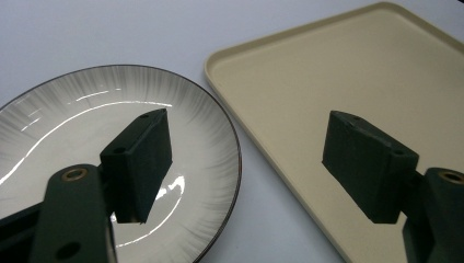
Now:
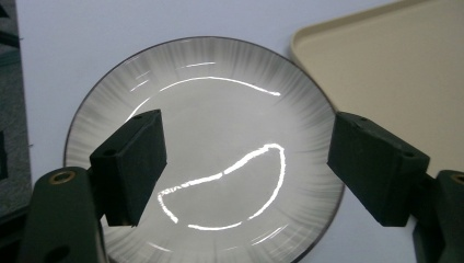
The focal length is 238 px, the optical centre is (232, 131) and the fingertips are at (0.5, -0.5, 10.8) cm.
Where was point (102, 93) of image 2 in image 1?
out of view
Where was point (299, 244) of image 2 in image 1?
[189, 257]
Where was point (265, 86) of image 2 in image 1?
[177, 107]
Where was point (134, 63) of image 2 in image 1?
[37, 94]
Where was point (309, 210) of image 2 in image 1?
[204, 222]
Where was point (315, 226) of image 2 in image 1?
[207, 237]
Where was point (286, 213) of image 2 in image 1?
[184, 225]
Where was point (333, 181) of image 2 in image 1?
[229, 193]
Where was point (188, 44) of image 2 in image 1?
[98, 72]
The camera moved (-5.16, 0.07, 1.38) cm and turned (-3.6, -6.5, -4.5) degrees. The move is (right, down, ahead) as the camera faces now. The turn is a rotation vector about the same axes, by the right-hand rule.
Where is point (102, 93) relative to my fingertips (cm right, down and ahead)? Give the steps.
Same point in image 1: out of view, so can't triangulate
Estimated depth ≈ 17.0 cm
Right of the camera = (x - centre x) × depth / focal length = (102 - 232) × 17.0 / 238 = -9.3 cm
Down from the camera = (y - centre y) × depth / focal length = (93 - 131) × 17.0 / 238 = -2.7 cm
From the fingertips = (right, down, depth) - fingertips = (-9.3, -2.7, 17.0) - (0.5, -0.5, 10.8) = (-9.8, -2.2, 6.2) cm
Between the fingers? no
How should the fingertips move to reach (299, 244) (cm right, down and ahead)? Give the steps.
Same point in image 1: (189, 257)
Lens distortion: small
With the camera's turn undone = (189, 257) rotated by (3.6, 6.5, 4.5) degrees = (209, 234)
Shift in x = 209 - 299 = -90 px
Pixels from centre = 209 - 232 = -23 px
Depth = (focal length × move right - pixels from centre × move ahead) / shift = (238 × (-5.16) - (-23) × 1.38) / (-90) = (-1228.08 - (-31.74)) / (-90) = -1196.34 / (-90) = 13.3 cm
Right of the camera = (x - centre x) × depth / focal length = (299 - 232) × 13.3 / 238 = 3.7 cm
Down from the camera = (y - centre y) × depth / focal length = (244 - 131) × 13.3 / 238 = 6.3 cm
From the fingertips = (right, down, depth) - fingertips = (3.7, 6.3, 13.3) - (0.5, -0.5, 10.8) = (3.2, 6.8, 2.5) cm
Between the fingers? no
